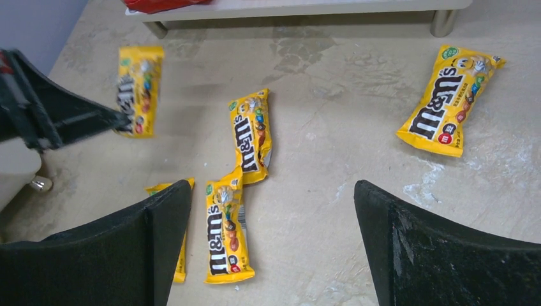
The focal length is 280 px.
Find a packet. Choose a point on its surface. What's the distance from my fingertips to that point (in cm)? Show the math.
Where the fingertips would meet: pixel (272, 186), depth ≈ 15.0 cm
Packet: pixel (464, 67), depth ≈ 28.1 cm
Forward = object depth - fingertip depth = 28.1 - 15.0 = 13.1 cm
Right of the fingertips ≈ 19.6 cm
Down from the fingertips ≈ -10.8 cm
Total distance = √(forward² + right² + down²) = √(13.1² + 19.6² + (-10.8)²) = 25.9 cm
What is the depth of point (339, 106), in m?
0.348
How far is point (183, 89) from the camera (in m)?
0.449
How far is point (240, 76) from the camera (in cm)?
41.8
